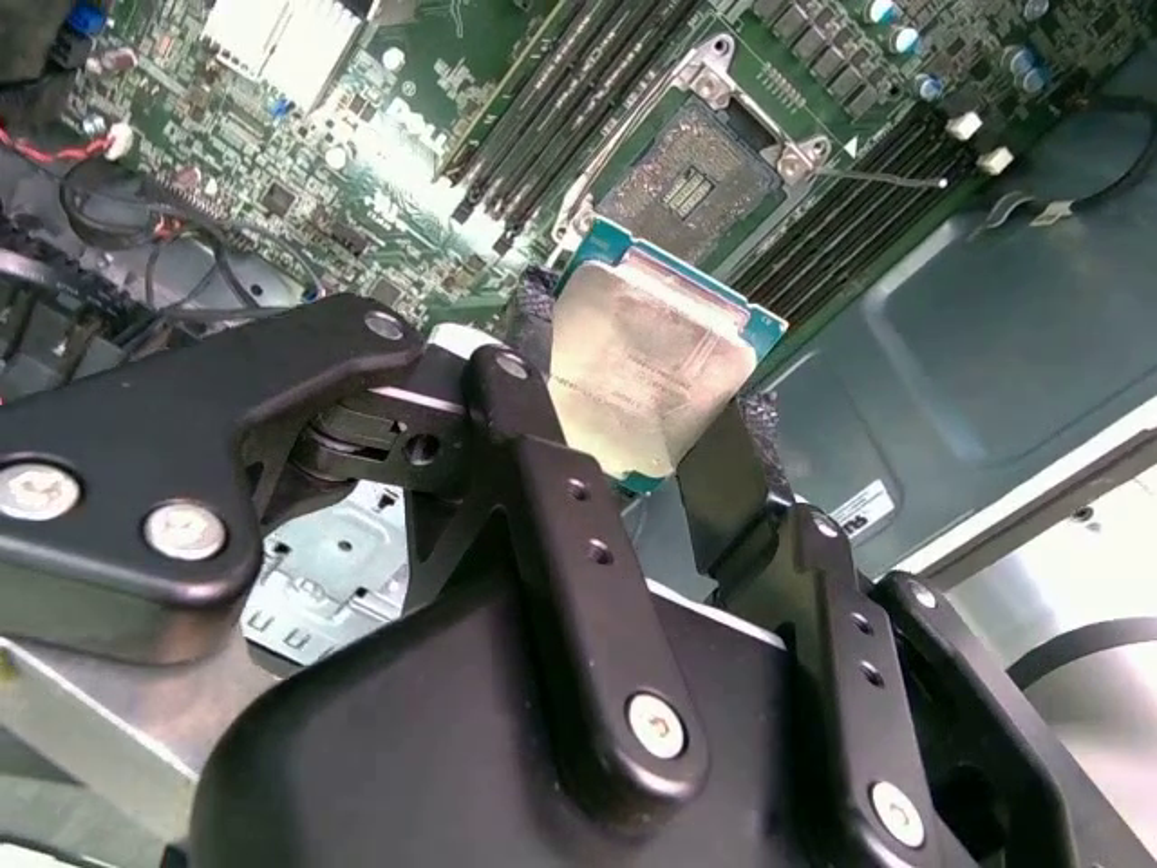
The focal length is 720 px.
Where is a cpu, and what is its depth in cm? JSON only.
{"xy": [651, 371], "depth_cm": 14.5}
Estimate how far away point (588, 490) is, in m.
0.088
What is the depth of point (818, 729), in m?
0.075
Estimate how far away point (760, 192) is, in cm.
29.3
